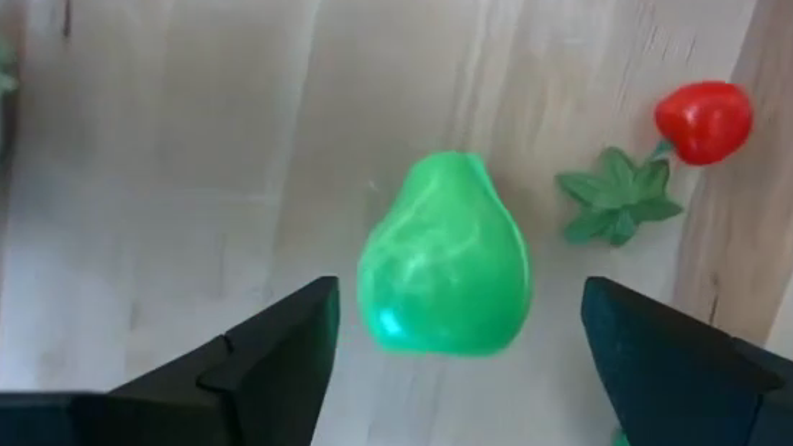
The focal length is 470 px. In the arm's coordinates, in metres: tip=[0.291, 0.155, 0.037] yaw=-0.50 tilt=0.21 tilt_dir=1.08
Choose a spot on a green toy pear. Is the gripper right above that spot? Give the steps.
Green toy pear: at (446, 258)
Where the gripper would land: (471, 294)
Gap right in the image ≈ -0.007 m
Gap up in the image ≈ 0.008 m
Image right, in the arm's axes = (cos(yaw), sin(yaw)) = (cos(-0.50), sin(-0.50)) = (0.878, -0.479)
Image up, in the arm's axes = (-sin(yaw), cos(yaw)) = (0.479, 0.878)
Move = gap right × image right + gap up × image up = -0.007 × (0.878, -0.479) + 0.008 × (0.479, 0.878) = (-0.002, 0.010) m
Goal = tip + move = (0.291, 0.155) + (-0.002, 0.010) = (0.289, 0.165) m
Length of the move = √((-0.002)² + 0.010²) = 0.010 m
Lined up (within 0.02 m)? 0.010 < 0.02, so yes
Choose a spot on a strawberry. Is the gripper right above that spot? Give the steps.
Strawberry: at (703, 120)
Where the gripper would land: (471, 294)
Gap right in the image ≈ 0.070 m
Gap up in the image ≈ 0.044 m
Image right, in the arm's axes = (cos(yaw), sin(yaw)) = (cos(-0.50), sin(-0.50)) = (0.878, -0.479)
Image up, in the arm's axes = (-sin(yaw), cos(yaw)) = (0.479, 0.878)
Move = gap right × image right + gap up × image up = 0.070 × (0.878, -0.479) + 0.044 × (0.479, 0.878) = (0.083, 0.005) m
Goal = tip + move = (0.291, 0.155) + (0.083, 0.005) = (0.374, 0.160) m
Length of the move = √(0.083² + 0.005²) = 0.083 m
Lined up (within 0.02 m)? 0.083 ≥ 0.02, so no
